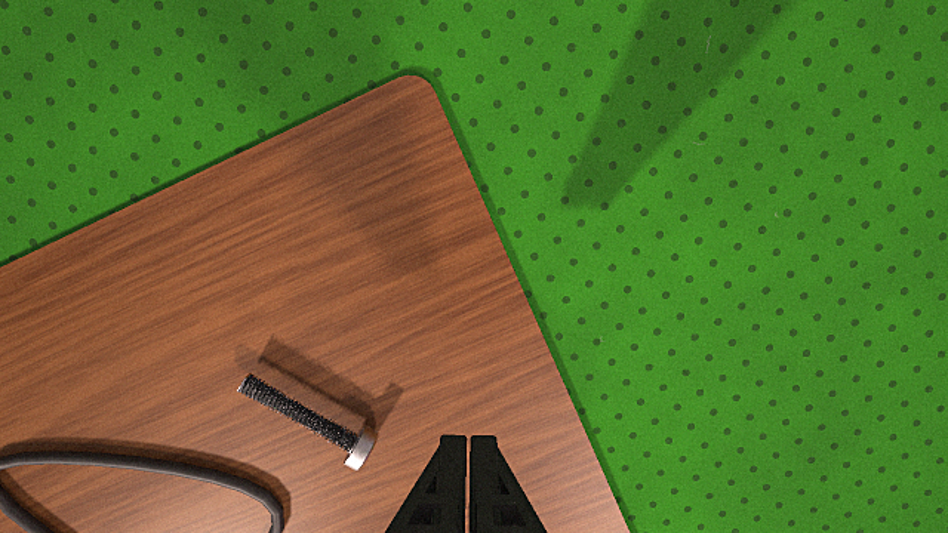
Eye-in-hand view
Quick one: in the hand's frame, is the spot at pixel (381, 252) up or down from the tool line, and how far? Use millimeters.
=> That's 45 millimeters up, gripper frame.
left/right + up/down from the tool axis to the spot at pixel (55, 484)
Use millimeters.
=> I'd say 160 millimeters left and 46 millimeters down.
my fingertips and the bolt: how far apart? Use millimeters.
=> I'd put it at 69 millimeters.
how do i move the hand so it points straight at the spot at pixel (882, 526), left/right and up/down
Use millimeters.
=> 163 millimeters right and 66 millimeters down, then it's aligned.
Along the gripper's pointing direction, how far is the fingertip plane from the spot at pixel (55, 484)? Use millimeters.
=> The spot at pixel (55, 484): 47 millimeters.
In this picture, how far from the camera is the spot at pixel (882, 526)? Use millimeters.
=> That's 211 millimeters.
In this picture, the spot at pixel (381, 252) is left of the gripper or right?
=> Hmm, left.
